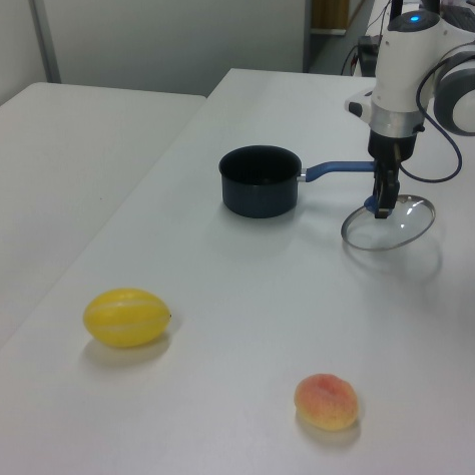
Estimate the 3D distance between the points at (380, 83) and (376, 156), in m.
0.13
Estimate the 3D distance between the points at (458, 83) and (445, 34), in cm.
9.7
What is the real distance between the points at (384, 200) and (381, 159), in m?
0.08
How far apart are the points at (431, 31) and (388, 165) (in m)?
0.23
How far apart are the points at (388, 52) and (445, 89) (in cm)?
10.8
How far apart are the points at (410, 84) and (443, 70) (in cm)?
5.0
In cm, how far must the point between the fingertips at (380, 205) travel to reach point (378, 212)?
3.9
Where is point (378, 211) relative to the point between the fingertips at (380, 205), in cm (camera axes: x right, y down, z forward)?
-1.4, 1.2, -3.5
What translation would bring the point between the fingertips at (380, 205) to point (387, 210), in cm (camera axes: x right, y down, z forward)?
-0.2, 1.1, -4.9
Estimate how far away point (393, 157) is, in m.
1.01
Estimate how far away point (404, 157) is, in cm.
101.0
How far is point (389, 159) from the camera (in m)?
1.01
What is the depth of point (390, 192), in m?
1.02
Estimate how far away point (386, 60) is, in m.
0.91
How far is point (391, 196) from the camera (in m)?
1.03
